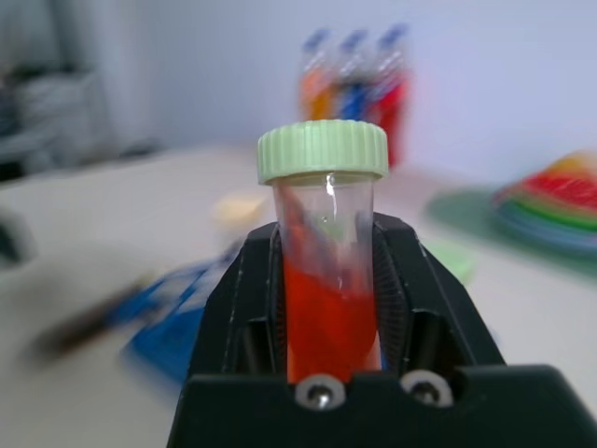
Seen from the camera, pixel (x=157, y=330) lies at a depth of 26.7 cm.
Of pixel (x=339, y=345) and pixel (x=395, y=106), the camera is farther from pixel (x=395, y=106).
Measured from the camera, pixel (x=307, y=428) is 5.0 cm away.
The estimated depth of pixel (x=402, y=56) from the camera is 65.5 cm.
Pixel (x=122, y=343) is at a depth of 29.5 cm.
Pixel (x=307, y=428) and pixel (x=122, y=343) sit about 29.1 cm from each other.
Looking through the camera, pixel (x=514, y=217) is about 43.2 cm away.
